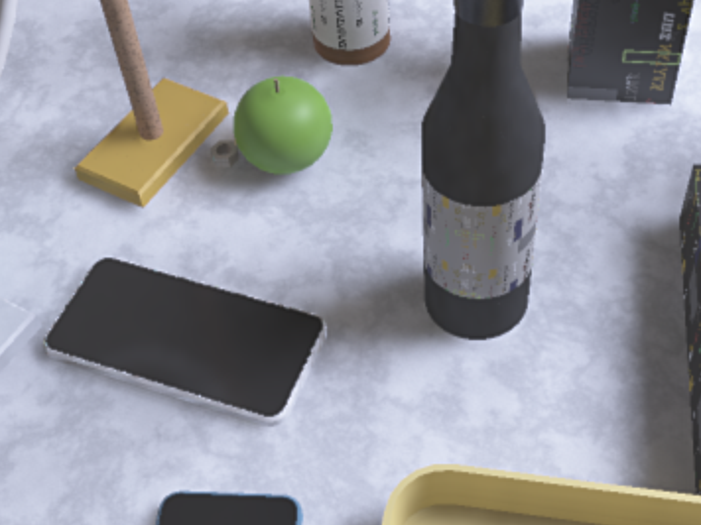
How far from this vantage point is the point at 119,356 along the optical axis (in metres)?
0.614

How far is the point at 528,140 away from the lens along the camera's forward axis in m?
0.505

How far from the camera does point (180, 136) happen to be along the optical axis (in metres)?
0.708

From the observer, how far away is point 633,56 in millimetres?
690

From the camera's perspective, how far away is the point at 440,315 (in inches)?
24.12
